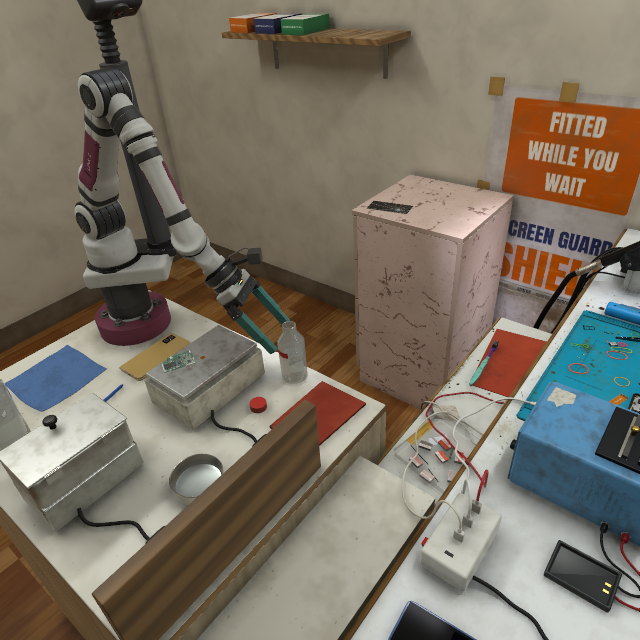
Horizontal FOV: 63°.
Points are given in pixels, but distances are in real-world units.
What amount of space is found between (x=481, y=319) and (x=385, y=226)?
0.582 m

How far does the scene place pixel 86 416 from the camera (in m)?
0.857

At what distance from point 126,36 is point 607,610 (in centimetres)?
293.1

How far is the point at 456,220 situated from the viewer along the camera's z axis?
66.81 inches

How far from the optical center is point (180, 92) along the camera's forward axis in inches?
106.18

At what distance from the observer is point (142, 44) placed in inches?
104.31

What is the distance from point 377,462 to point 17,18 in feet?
7.845

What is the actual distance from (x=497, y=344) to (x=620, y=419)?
47.0cm

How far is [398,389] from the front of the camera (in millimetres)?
2131

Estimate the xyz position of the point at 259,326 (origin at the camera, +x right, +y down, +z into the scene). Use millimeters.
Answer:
(-309, 33, 2641)

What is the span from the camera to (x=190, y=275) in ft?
10.199

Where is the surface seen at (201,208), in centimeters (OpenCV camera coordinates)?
(-70.8, -66.6, 308.8)

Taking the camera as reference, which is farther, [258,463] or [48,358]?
[48,358]

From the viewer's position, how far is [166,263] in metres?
1.151

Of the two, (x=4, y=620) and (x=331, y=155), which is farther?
(x=331, y=155)

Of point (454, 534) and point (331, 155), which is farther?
point (331, 155)

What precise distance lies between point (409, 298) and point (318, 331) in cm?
81.1

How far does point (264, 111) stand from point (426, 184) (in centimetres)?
91.1

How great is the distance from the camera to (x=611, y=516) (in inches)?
31.65

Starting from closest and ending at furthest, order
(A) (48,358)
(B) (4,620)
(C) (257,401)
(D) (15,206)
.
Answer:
(C) (257,401)
(A) (48,358)
(B) (4,620)
(D) (15,206)

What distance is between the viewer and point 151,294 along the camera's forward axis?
130.1 centimetres

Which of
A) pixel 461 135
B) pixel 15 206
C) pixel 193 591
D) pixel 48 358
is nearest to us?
pixel 193 591

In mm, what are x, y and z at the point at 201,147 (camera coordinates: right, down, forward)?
(-644, -938, 2809)
